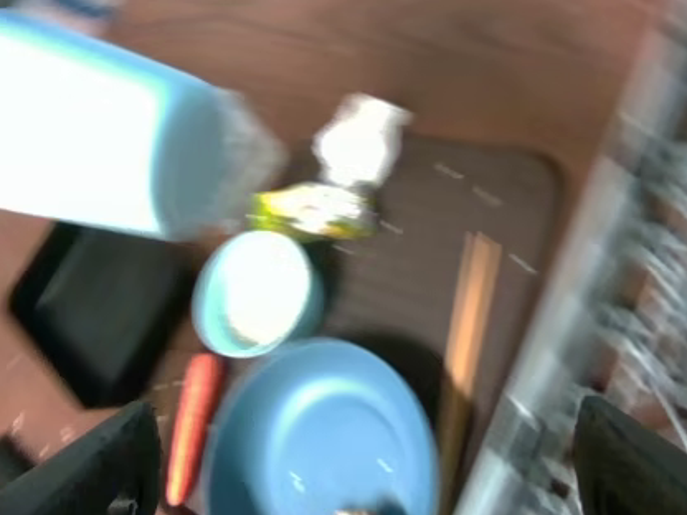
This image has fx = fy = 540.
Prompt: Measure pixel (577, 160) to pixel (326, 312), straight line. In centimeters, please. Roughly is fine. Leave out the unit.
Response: 26

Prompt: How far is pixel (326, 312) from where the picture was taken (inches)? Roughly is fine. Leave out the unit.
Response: 20

